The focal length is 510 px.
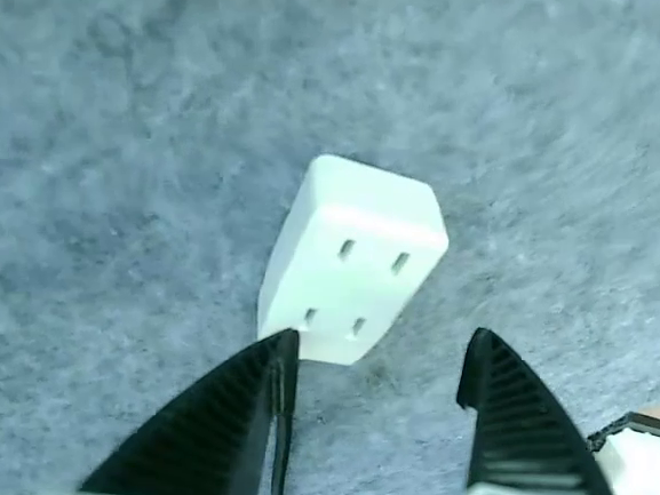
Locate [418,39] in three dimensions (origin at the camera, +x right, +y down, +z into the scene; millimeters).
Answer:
(16, -38, 96)

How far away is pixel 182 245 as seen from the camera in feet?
0.36

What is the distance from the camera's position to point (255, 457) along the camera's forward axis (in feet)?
0.33

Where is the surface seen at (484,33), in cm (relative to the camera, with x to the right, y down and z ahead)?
(2.9, -4.1, 9.8)

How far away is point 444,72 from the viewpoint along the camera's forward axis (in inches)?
3.99

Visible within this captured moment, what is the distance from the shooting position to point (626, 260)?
156 millimetres

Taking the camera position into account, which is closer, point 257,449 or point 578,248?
point 257,449

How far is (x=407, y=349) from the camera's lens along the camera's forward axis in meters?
0.15

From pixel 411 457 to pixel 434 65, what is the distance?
0.507 ft

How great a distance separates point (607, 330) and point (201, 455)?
149 mm

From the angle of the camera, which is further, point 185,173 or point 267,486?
point 267,486

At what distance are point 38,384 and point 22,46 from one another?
7.7cm

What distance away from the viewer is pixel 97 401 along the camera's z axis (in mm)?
130

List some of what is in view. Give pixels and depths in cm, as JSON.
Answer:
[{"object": "white outlet block", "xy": [355, 256], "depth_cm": 10.7}]

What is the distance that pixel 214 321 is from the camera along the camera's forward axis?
0.410 feet

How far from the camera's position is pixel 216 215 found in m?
0.11

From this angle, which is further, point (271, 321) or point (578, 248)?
point (578, 248)

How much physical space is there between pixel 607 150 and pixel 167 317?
0.11 m
